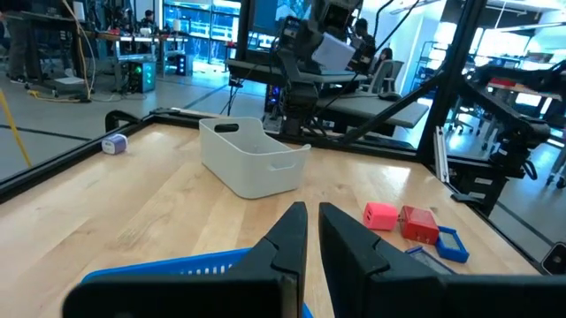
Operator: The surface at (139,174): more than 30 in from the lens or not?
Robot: no
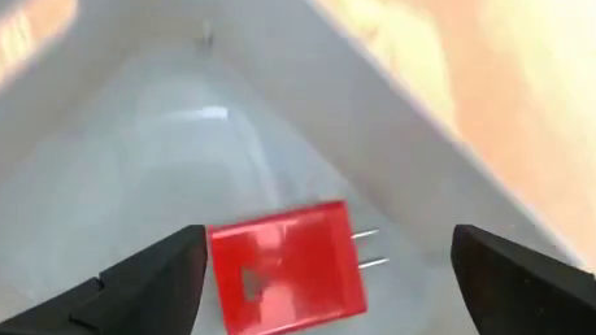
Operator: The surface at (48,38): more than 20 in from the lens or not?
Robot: no
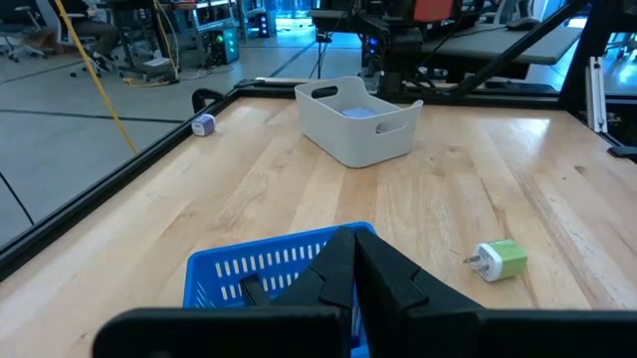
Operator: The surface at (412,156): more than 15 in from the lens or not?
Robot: yes
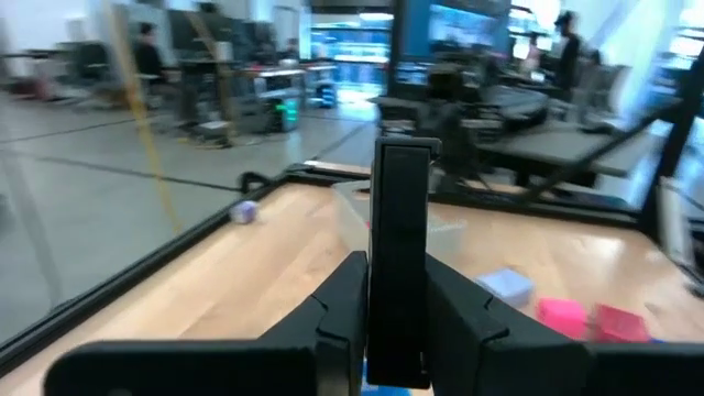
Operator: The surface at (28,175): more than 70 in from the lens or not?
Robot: yes
